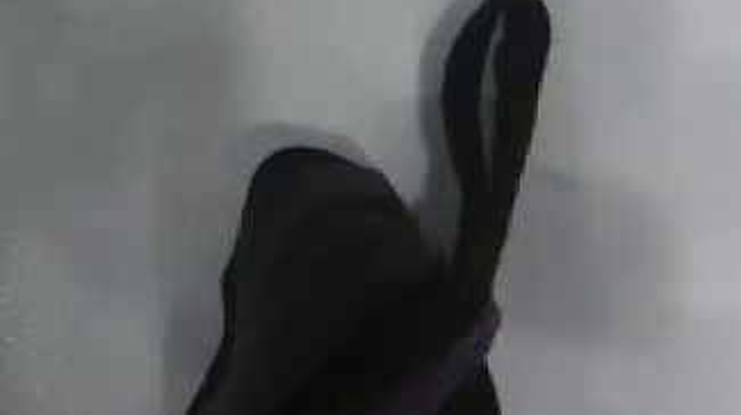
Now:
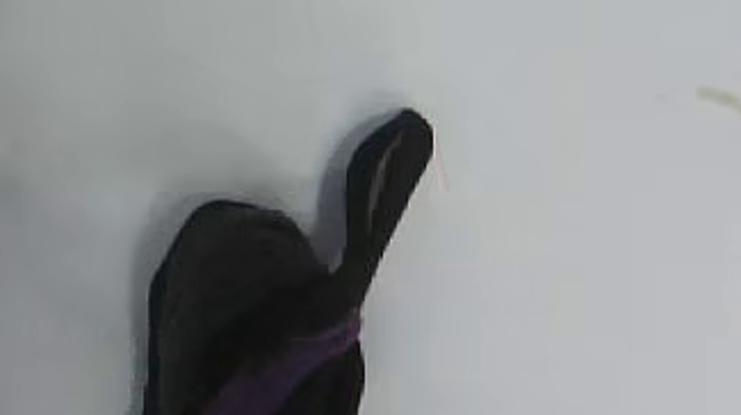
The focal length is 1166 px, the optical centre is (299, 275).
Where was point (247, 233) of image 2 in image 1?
[303, 215]
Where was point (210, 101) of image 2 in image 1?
[276, 18]
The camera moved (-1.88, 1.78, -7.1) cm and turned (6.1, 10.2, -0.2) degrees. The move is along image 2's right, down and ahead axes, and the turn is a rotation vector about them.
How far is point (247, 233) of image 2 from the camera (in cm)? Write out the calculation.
Match in image 1: (303, 215)
Lens distortion: small
Without the rotation = (303, 215) rotated by (-6.1, -10.2, 0.2) degrees = (93, 339)
Disparity in x = 93 - 247 = -154 px
Pixels from centre = 93 - 299 = -206 px
Depth = (focal length · move right - pixels from centre · move ahead) / disparity = (1166 · (-1.88) - (-206) · (-7.1)) / (-154) = (-2192.08 - 1462.6) / (-154) = -3654.68 / (-154) = 23.7 cm
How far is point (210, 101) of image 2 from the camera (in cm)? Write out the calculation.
Match in image 1: (276, 18)
Lens distortion: small
Without the rotation = (276, 18) rotated by (-6.1, -10.2, 0.2) degrees = (68, 142)
Disparity in x = 68 - 210 = -142 px
Pixels from centre = 68 - 299 = -231 px
Depth = (focal length · move right - pixels from centre · move ahead) / disparity = (1166 · (-1.88) - (-231) · (-7.1)) / (-142) = (-2192.08 - 1640.1) / (-142) = -3832.18 / (-142) = 27.0 cm
